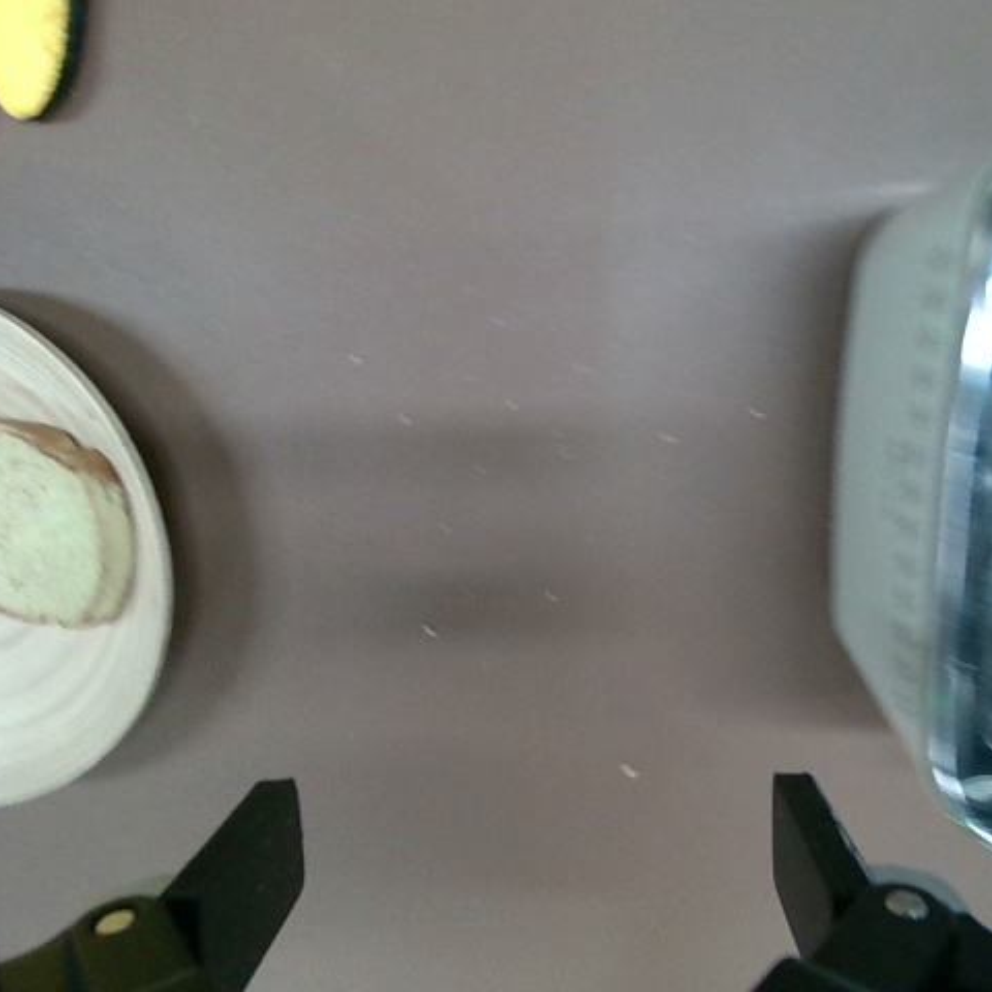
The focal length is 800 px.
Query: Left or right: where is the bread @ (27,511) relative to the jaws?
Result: left
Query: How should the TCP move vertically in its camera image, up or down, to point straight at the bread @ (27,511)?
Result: up
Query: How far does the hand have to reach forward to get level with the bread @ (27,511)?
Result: ~26.5cm
